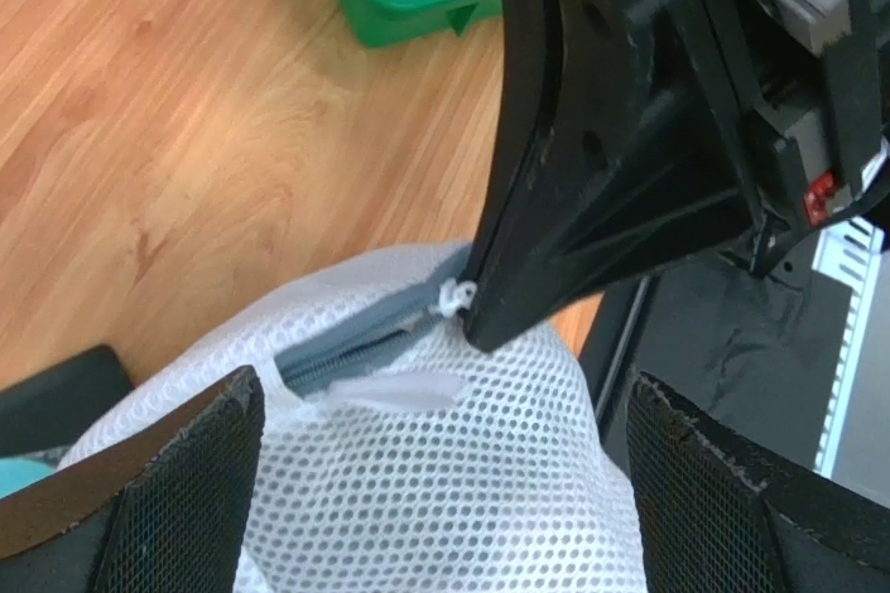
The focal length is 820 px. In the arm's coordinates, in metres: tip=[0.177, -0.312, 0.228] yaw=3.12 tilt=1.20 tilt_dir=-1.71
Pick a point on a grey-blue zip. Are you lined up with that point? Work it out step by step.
Grey-blue zip: pixel (376, 334)
Going straight down, the gripper lands at: (358, 443)
Gap right in the image ≈ -0.001 m
Gap up in the image ≈ 0.025 m
Image right, in the arm's axes = (cos(yaw), sin(yaw)) = (cos(3.12), sin(3.12)) = (-1.000, 0.022)
Image up, in the arm's axes = (-sin(yaw), cos(yaw)) = (-0.022, -1.000)
Move = gap right × image right + gap up × image up = -0.001 × (-1.000, 0.022) + 0.025 × (-0.022, -1.000) = (0.000, -0.025) m
New position = tip + move = (0.177, -0.312) + (0.000, -0.025) = (0.177, -0.337) m
Length of the move = √(0.000² + (-0.025)²) = 0.025 m
Lined up (within 0.02 m)? 0.025 ≥ 0.02, so no
